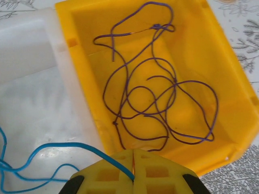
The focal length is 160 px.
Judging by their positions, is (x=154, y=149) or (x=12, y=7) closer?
(x=154, y=149)

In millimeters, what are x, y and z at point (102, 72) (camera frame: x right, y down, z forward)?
(-34, -29, 187)

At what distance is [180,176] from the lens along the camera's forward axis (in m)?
0.061

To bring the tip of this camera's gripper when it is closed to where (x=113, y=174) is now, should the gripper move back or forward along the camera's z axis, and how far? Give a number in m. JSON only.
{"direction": "back", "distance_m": 0.021}

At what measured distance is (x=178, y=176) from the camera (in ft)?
0.202

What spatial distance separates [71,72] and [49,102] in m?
0.089

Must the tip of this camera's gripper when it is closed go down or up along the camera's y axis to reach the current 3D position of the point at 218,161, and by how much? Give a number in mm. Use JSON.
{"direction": "down", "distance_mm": 28}

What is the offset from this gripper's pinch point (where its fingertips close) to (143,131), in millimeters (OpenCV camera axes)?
(13, 4, 86)

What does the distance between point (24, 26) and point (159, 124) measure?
0.156 metres

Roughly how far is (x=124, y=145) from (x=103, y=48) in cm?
11.5

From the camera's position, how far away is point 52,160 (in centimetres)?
16.9

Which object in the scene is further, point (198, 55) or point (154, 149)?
point (154, 149)

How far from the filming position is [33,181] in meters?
0.164

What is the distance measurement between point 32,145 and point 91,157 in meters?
0.065

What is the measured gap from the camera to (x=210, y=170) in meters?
0.154

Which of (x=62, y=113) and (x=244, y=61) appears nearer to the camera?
(x=62, y=113)

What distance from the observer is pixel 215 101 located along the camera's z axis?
15.2cm

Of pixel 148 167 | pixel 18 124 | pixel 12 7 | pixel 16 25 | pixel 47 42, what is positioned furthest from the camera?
pixel 12 7

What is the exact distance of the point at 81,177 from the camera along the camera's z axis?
62 millimetres

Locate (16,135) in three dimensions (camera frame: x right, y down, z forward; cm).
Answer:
(-12.4, 4.3, 17.0)

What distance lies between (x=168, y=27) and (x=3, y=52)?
0.155 m

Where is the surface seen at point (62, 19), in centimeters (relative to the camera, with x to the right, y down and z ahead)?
(-5.0, -5.7, 11.5)

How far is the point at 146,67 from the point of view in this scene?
0.194 m

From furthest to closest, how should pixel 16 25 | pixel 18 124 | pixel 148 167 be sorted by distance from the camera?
pixel 18 124
pixel 16 25
pixel 148 167

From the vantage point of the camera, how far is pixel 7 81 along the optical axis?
174mm

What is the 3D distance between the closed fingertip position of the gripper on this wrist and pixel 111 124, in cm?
2.6
